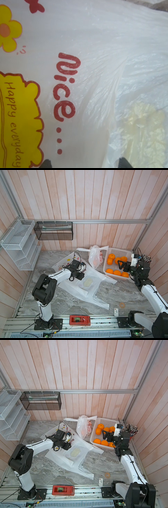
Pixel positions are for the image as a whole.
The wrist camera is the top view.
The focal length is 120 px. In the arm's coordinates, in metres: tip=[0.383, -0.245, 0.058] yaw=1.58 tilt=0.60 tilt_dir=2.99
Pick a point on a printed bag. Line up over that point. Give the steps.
Printed bag: at (12, 63)
Where the gripper would land: (82, 149)
Gap right in the image ~ -0.081 m
Gap up in the image ~ 0.093 m
Image right, in the arm's axes = (cos(yaw), sin(yaw)) = (cos(1.58), sin(1.58)) = (-0.009, 1.000)
Image up, in the arm's axes = (-sin(yaw), cos(yaw)) = (-1.000, -0.009)
Move = gap right * image right + gap up * image up = -0.081 * (-0.009, 1.000) + 0.093 * (-1.000, -0.009) = (-0.092, -0.082) m
Target = tip + move = (0.383, -0.245) + (-0.092, -0.082) = (0.291, -0.327) m
Distance to move = sqrt((-0.092)**2 + (-0.082)**2) = 0.123 m
Lined up already (within 0.02 m)? 0.123 >= 0.02, so no
